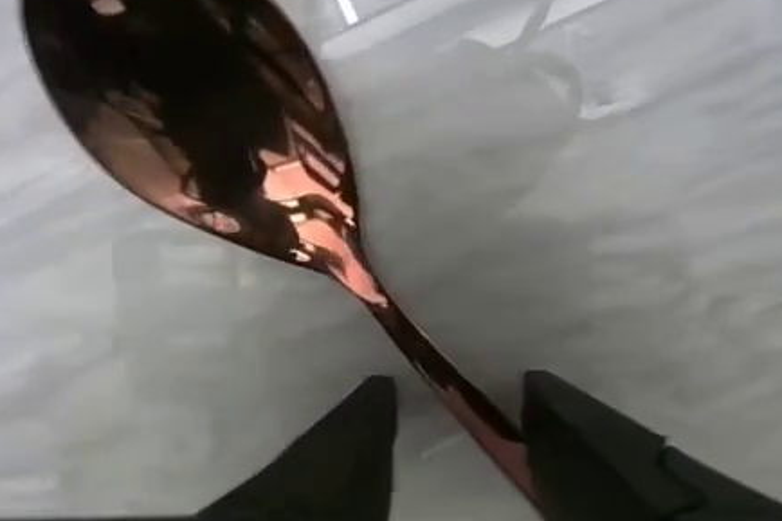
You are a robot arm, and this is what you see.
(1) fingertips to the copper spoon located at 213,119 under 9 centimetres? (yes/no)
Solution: Yes
